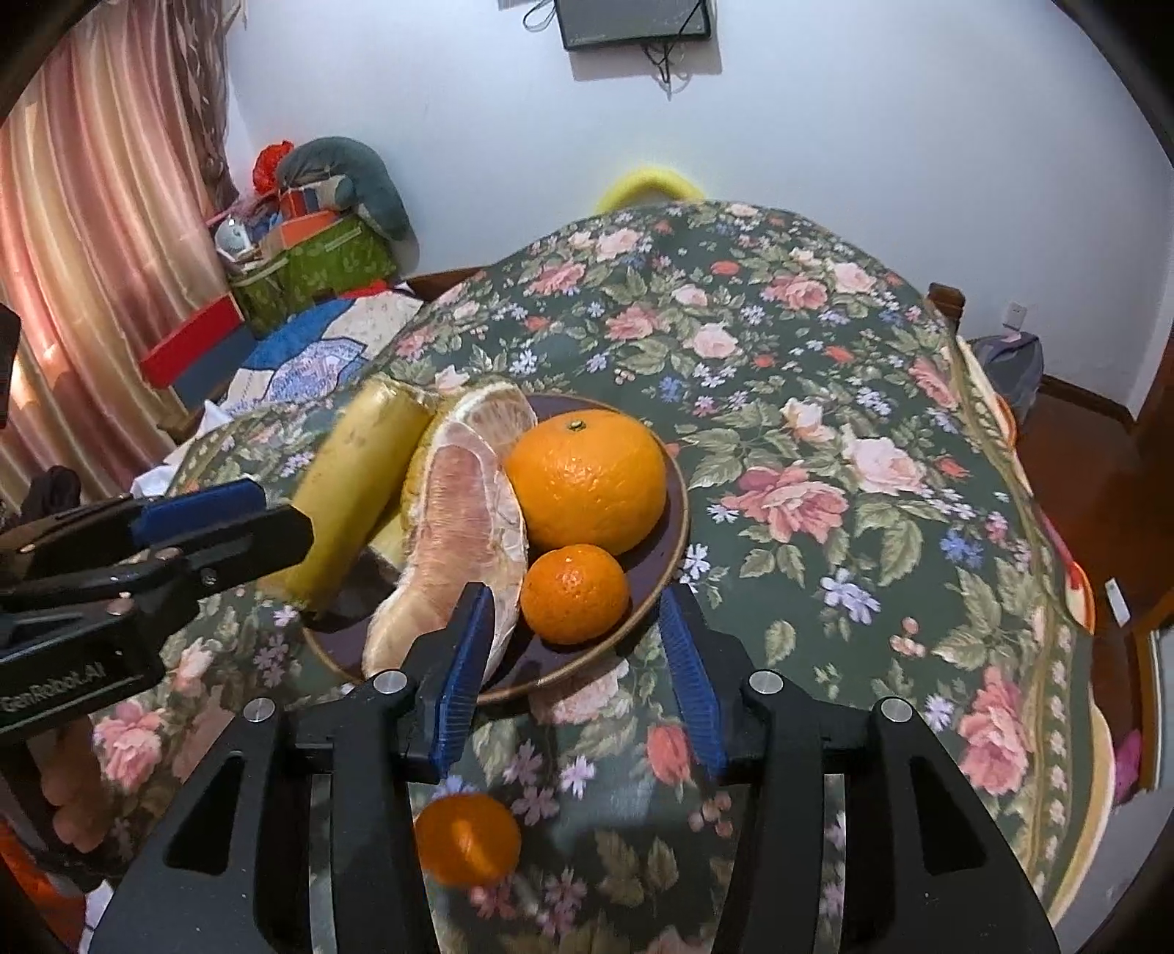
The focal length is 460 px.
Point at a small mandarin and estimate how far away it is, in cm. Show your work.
Pixel: (577, 595)
Endpoints: (522, 611), (626, 580)
Span in pixels = sqrt((626 - 522)^2 + (611 - 580)^2) = 109 px
Actual span: about 3.7 cm
Distance = focal length * actual span / span in pixels = 460 * 3.7 / 109 = 15.6 cm
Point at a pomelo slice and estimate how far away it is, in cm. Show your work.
Pixel: (461, 529)
Endpoints: (410, 547), (521, 584)
Span in pixels = sqrt((521 - 410)^2 + (584 - 547)^2) = 117 px
Actual span: about 4.1 cm
Distance = focal length * actual span / span in pixels = 460 * 4.1 / 117 = 16.1 cm
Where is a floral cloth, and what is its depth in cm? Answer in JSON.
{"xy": [807, 439], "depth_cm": 23.3}
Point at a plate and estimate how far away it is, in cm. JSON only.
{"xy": [678, 514], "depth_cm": 18.6}
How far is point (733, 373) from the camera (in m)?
0.302
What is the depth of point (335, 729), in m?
0.065
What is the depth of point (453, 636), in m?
0.093
